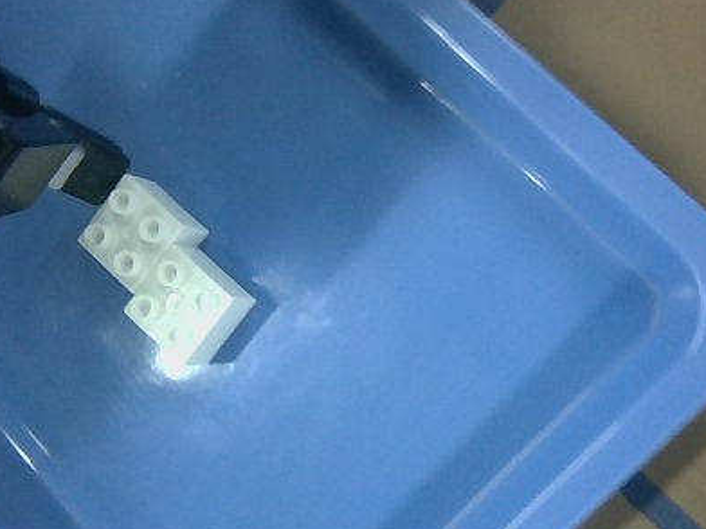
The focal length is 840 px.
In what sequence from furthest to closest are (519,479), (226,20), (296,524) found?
(226,20), (296,524), (519,479)

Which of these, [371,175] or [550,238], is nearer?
[550,238]

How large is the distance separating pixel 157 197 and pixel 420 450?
0.438ft

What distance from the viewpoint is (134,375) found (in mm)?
329

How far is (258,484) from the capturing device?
30.9 cm

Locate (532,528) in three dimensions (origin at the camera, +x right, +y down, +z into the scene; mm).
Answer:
(54, 80, 248)

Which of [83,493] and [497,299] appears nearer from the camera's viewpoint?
[497,299]

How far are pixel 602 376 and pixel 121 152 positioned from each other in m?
0.191

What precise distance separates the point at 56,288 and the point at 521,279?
0.186m

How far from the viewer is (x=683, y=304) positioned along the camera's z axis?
248mm

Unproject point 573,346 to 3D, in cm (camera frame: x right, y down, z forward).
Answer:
(7.4, 2.7, 27.7)

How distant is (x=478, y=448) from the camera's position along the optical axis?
11.20 inches

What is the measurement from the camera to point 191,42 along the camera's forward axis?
331 mm

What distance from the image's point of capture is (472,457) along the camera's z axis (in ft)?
0.935

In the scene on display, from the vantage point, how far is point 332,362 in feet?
0.996

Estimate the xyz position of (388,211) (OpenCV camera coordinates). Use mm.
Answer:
(13, -19, 301)

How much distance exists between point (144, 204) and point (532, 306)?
0.470ft

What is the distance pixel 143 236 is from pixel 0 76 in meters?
0.074

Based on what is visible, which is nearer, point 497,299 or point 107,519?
point 497,299

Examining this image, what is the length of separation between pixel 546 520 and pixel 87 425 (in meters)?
0.186

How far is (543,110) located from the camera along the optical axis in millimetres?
255

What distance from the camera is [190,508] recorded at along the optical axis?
31.7 cm

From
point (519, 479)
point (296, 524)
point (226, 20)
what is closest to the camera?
point (519, 479)
